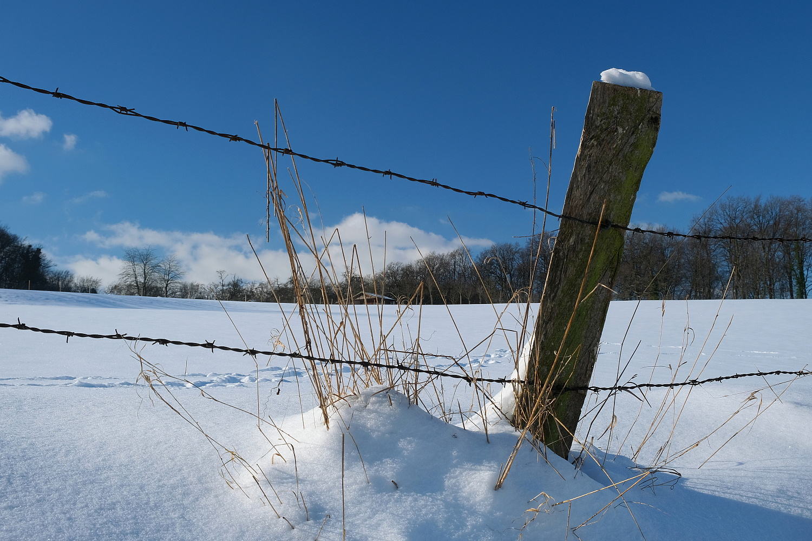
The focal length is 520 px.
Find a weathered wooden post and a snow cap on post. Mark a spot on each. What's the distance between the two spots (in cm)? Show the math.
Weathered wooden post: pixel (584, 259), depth ≈ 122.5 cm
Snow cap on post: pixel (626, 79), depth ≈ 120.7 cm
Difference in the image plane ≈ 43.0 cm
Depth difference = 122.5 - 120.7 = 1.8 cm
Total distance = √(difference in the image plane² + depth difference²) = √(43.0² + 1.8²) = 43.0 cm
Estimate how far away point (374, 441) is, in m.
1.133
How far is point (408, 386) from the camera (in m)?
1.233
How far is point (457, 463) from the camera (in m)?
1.112
